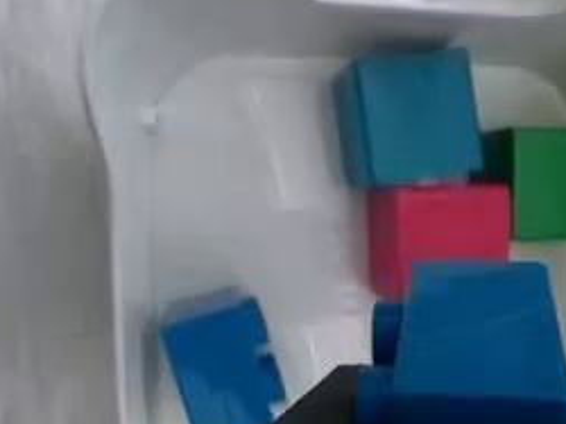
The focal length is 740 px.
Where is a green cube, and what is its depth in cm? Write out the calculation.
Position in the image: (560, 164)
Endpoints: (553, 128), (553, 239)
Size in the image = 239 - 128 = 111 px
Real size ~ 2.9 cm
Distance = focal length * real size / size in the image = 740 * 2.9 / 111 = 19.3 cm
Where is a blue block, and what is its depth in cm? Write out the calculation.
Position in the image: (408, 128)
Endpoints: (398, 52), (416, 182)
Size in the image = sqrt((416 - 398)**2 + (182 - 52)**2) = 131 px
Real size ~ 3.2 cm
Distance = focal length * real size / size in the image = 740 * 3.2 / 131 = 18.1 cm
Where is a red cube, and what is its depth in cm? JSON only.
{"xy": [429, 221], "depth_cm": 18.1}
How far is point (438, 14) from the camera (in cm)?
16.1
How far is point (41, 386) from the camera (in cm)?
19.8
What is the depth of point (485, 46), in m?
0.191
